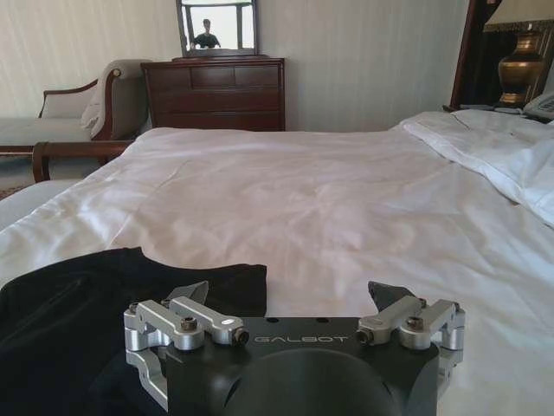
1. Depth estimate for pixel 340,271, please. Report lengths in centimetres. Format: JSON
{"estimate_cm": 51.2}
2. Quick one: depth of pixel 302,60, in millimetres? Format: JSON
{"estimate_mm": 3102}
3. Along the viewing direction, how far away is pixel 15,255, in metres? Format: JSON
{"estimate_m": 0.586}
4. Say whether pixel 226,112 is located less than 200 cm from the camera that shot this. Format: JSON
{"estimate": false}
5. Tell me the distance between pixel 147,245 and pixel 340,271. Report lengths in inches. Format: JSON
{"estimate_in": 13.0}
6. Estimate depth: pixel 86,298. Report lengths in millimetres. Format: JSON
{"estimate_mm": 438}
